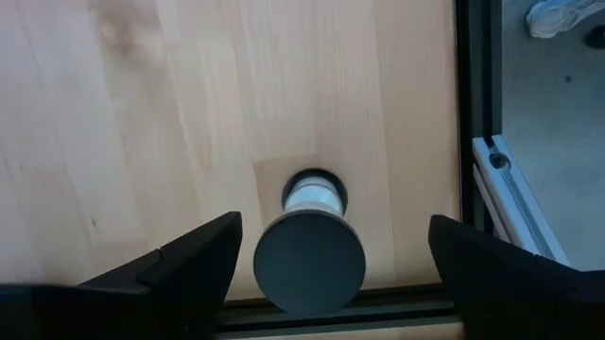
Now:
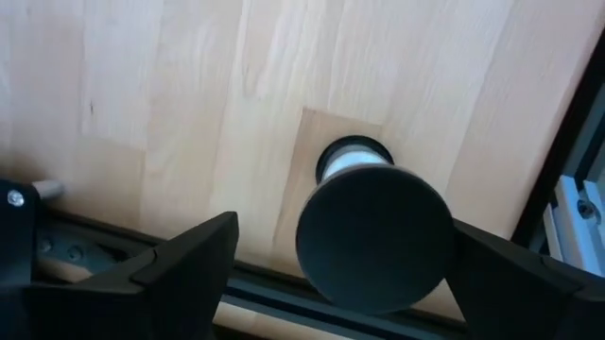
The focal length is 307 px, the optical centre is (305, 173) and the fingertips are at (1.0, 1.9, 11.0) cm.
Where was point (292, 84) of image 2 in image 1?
[237, 149]
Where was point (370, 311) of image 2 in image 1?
[320, 309]
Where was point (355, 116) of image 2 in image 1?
[294, 155]
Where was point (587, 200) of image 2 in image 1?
[497, 152]
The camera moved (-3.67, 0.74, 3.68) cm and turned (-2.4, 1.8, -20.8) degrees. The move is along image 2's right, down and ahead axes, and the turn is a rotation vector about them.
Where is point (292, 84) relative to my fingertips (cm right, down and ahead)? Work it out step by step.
In image 1: (237, 149)
Lens distortion: small
With the camera's turn undone = (237, 149) rotated by (2.4, -1.8, 20.8) degrees = (242, 111)
Shift in x = 242 - 292 = -50 px
Pixels from centre = 242 - 305 = -63 px
Depth = (focal length × move right - pixels from centre × move ahead) / shift = (307 × (-3.67) - (-63) × 3.68) / (-50) = (-1126.69 - (-231.84)) / (-50) = -894.85 / (-50) = 17.9 cm
Right of the camera = (x - centre x) × depth / focal length = (292 - 305) × 17.9 / 307 = -0.8 cm
Down from the camera = (y - centre y) × depth / focal length = (84 - 173) × 17.9 / 307 = -5.2 cm
From the fingertips = (right, down, depth) - fingertips = (-0.8, -5.2, 17.9) - (1.0, 1.9, 11.0) = (-1.8, -7.1, 6.9) cm
Between the fingers? no
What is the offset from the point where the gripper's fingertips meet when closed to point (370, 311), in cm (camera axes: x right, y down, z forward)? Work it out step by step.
In image 1: (320, 309)
Lens distortion: small
With the camera's turn undone = (320, 309) rotated by (2.4, -1.8, 20.8) degrees = (264, 289)
Shift in x = 264 - 370 = -106 px
Pixels from centre = 264 - 305 = -41 px
Depth = (focal length × move right - pixels from centre × move ahead) / shift = (307 × (-3.67) - (-41) × 3.68) / (-106) = (-1126.69 - (-150.88)) / (-106) = -975.81 / (-106) = 9.2 cm
Right of the camera = (x - centre x) × depth / focal length = (370 - 305) × 9.2 / 307 = 1.9 cm
Down from the camera = (y - centre y) × depth / focal length = (311 - 173) × 9.2 / 307 = 4.1 cm
From the fingertips = (right, down, depth) - fingertips = (1.9, 4.1, 9.2) - (1.0, 1.9, 11.0) = (0.9, 2.2, -1.8) cm
Between the fingers? maybe
